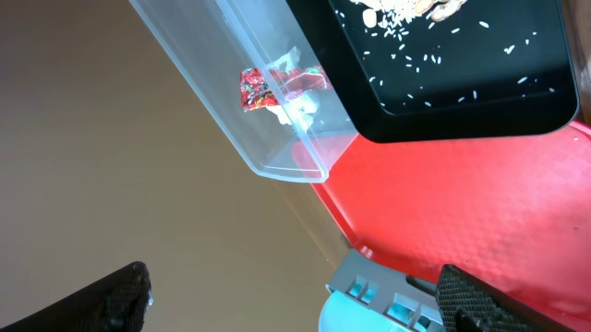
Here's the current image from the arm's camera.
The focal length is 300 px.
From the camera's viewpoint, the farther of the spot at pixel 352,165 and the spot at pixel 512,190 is the spot at pixel 352,165.
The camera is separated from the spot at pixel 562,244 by 292 millimetres.
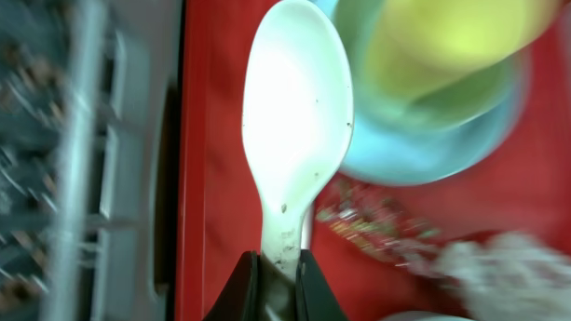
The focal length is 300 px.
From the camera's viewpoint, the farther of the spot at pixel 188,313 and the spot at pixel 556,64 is the spot at pixel 556,64.
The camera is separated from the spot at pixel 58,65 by 226 millimetres.
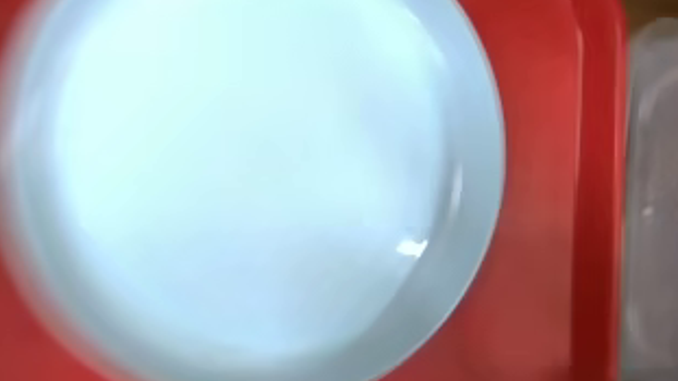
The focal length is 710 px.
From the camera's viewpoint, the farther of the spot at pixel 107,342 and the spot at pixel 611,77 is the spot at pixel 611,77.
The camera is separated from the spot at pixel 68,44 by 227 millimetres.
